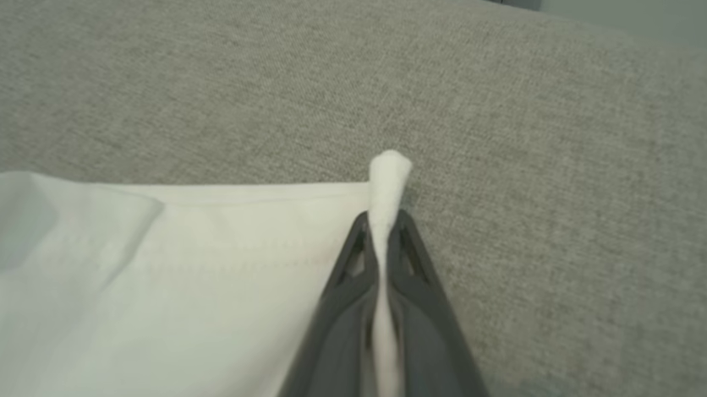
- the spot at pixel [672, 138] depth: 0.103 m
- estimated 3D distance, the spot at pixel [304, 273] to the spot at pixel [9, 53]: 0.133 m
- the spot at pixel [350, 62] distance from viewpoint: 0.126 m
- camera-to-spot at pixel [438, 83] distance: 0.119 m
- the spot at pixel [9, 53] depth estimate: 0.141 m
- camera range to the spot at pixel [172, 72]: 0.129 m
